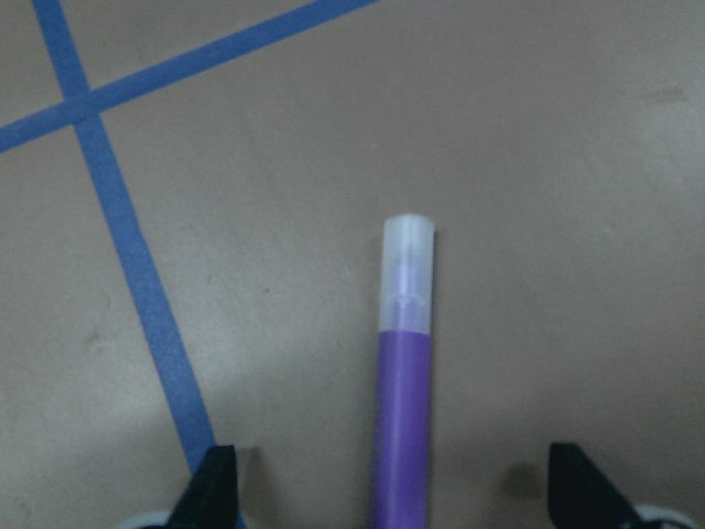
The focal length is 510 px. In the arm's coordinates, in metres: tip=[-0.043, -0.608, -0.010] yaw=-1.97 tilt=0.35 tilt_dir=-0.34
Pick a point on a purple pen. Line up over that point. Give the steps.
Purple pen: pixel (400, 473)
Going straight down, the gripper lands at: (394, 449)
Error right in the picture ≈ 0.001 m
Error up in the picture ≈ -0.004 m
Picture right, in the arm's axes = (cos(yaw), sin(yaw)) = (cos(-1.97), sin(-1.97)) = (-0.389, -0.921)
Picture up, in the arm's axes = (-sin(yaw), cos(yaw)) = (0.921, -0.389)
Move = error right · picture right + error up · picture up = 0.001 · (-0.389, -0.921) + (-0.004) · (0.921, -0.389) = (-0.004, 0.001) m
Goal = tip + move = (-0.043, -0.608) + (-0.004, 0.001) = (-0.047, -0.607) m
Distance to move = √((-0.004)² + 0.001²) = 0.004 m
Lined up before the move (within 0.02 m)? 0.004 < 0.02, so yes
